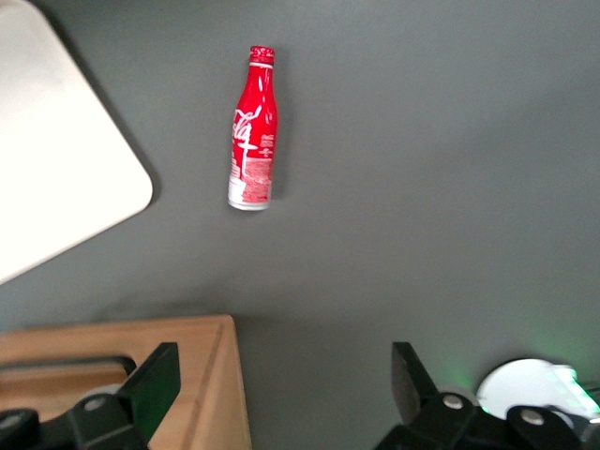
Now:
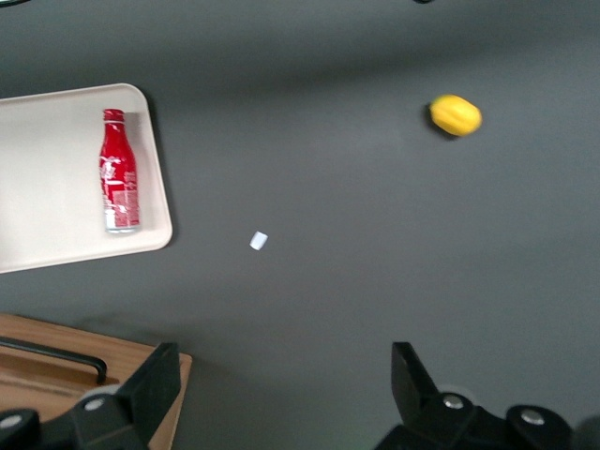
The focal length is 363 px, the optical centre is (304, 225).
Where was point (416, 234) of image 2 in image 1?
[466, 81]
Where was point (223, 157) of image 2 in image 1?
[177, 58]
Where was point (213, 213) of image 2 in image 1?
[193, 139]
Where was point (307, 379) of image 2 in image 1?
[373, 301]
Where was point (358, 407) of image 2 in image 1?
[442, 313]
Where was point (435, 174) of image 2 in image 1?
out of view
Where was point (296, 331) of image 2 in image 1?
[345, 251]
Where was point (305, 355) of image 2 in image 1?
[363, 276]
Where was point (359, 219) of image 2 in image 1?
[384, 85]
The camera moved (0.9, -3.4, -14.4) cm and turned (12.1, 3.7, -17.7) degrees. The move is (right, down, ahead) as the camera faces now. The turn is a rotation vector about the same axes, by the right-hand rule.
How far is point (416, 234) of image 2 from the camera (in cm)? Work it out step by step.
Match in image 1: (466, 81)
Lens distortion: small
With the camera's turn undone = (466, 81) rotated by (-12.1, -3.7, 17.7) degrees = (455, 213)
Shift in x = 455 − 416 = 39 px
Pixels from centre = 455 − 304 = 151 px
Depth = (focal length × move right − pixels from centre × move ahead) / shift = (363 × 0.9 − 151 × (-14.4)) / 39 = (326.7 − (-2174.4)) / 39 = 2501.1 / 39 = 64.1 cm
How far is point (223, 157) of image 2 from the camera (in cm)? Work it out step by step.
Match in image 1: (177, 58)
Lens distortion: small
With the camera's turn undone = (177, 58) rotated by (-12.1, -3.7, 17.7) degrees = (204, 109)
Shift in y = 109 − 157 = -48 px
Pixels from centre = 109 − 225 = -116 px
Depth = (focal length × move down − pixels from centre × move ahead) / shift = (363 × (-3.4) − (-116) × (-14.4)) / (-48) = (-1234.2 − 1670.4) / (-48) = -2904.6 / (-48) = 60.5 cm
